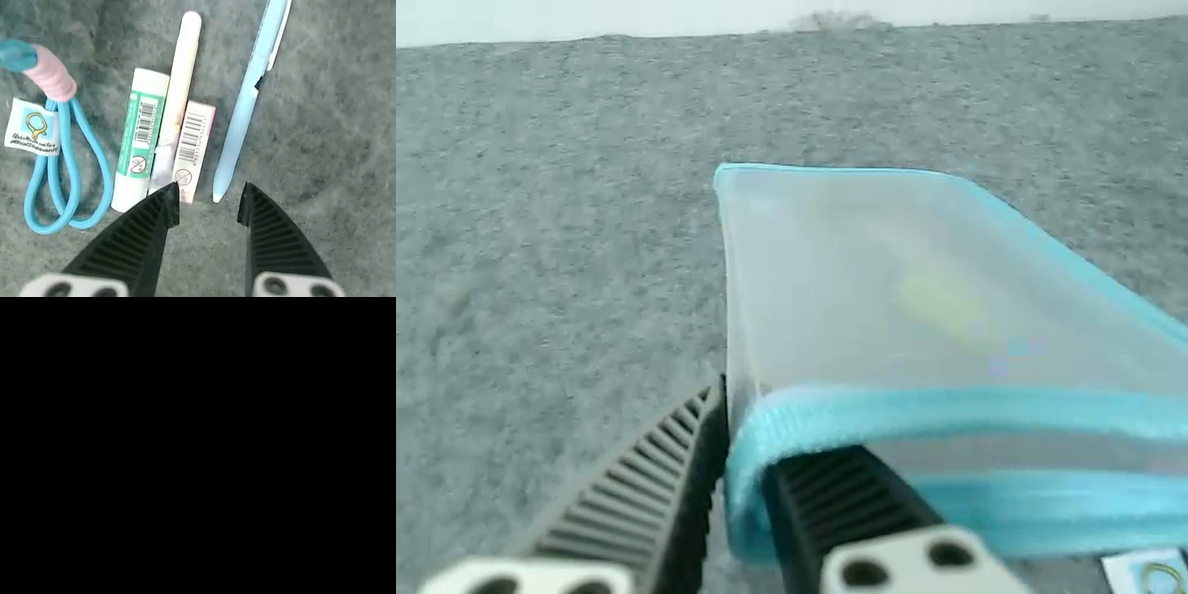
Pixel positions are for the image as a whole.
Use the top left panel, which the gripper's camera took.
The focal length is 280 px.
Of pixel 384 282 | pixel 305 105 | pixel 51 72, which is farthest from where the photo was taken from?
pixel 384 282

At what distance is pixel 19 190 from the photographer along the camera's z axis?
17.3 cm

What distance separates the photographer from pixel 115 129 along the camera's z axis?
6.68 inches

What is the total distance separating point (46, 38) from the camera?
0.517ft

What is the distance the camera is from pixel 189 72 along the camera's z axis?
0.158 meters

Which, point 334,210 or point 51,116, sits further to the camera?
point 334,210

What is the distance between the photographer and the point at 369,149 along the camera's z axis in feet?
0.599

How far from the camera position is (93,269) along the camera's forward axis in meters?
0.081

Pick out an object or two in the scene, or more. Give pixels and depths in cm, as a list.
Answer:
- white stick (181, 80): 15.7 cm
- blue pen (251, 99): 16.3 cm
- eraser box (193, 148): 16.0 cm
- glue stick (139, 139): 15.5 cm

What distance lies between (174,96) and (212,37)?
0.042m

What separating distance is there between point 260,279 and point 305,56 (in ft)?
0.459

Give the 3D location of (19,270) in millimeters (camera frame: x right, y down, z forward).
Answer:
(-120, 80, 182)

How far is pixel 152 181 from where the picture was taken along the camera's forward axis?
6.50 inches

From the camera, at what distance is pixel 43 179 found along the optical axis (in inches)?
6.80

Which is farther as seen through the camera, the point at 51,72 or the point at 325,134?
the point at 325,134

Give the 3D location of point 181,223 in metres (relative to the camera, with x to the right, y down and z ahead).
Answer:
(-0.015, 0.049, 0.183)

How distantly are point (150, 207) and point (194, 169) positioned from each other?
0.175ft

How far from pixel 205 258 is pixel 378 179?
12.7 centimetres
